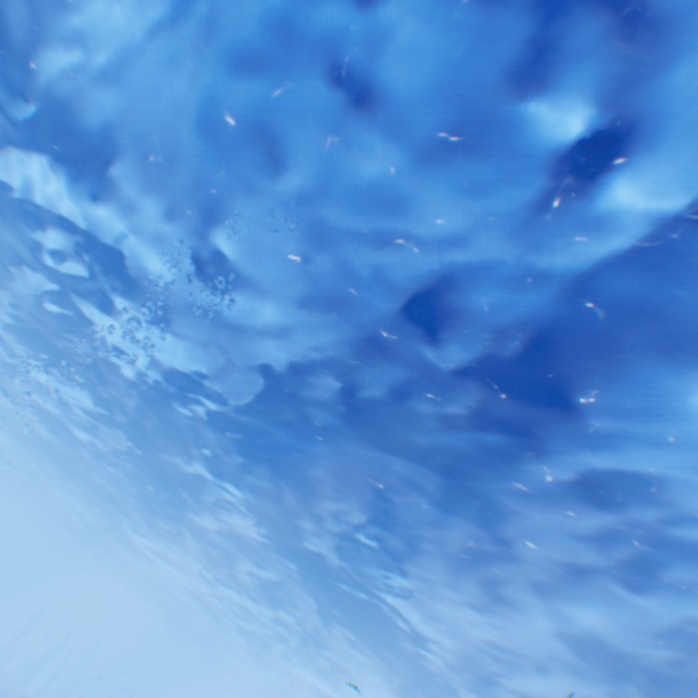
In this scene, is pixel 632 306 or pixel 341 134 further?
pixel 341 134

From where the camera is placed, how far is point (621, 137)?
587 centimetres

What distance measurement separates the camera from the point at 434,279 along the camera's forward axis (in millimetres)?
8270

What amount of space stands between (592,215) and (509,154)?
1365 mm

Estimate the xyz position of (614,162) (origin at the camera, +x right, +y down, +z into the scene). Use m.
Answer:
(3.24, -2.27, 6.05)

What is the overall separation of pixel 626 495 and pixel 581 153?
6.27 meters

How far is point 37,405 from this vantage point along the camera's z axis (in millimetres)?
25777

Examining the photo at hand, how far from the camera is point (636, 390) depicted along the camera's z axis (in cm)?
760

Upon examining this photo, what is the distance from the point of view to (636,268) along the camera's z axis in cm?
661

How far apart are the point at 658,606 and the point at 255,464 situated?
457 inches

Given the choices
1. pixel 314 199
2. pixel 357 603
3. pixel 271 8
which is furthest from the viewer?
pixel 357 603

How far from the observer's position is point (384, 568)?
15.8m

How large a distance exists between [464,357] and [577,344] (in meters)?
1.95

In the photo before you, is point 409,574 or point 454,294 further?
point 409,574

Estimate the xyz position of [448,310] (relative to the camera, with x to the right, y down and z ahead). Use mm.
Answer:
(1741, -655, 8500)

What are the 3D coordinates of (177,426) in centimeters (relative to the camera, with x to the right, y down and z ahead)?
(-652, 296, 1759)

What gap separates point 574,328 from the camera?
7.53 m

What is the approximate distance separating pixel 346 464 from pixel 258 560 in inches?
476

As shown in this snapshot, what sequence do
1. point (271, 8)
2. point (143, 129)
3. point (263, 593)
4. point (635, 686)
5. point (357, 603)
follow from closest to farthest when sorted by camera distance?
point (271, 8) < point (143, 129) < point (635, 686) < point (357, 603) < point (263, 593)

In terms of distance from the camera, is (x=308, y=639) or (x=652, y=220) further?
(x=308, y=639)

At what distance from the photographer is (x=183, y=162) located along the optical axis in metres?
9.63

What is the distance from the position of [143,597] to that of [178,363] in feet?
156

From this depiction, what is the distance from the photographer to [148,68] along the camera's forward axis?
28.6 feet
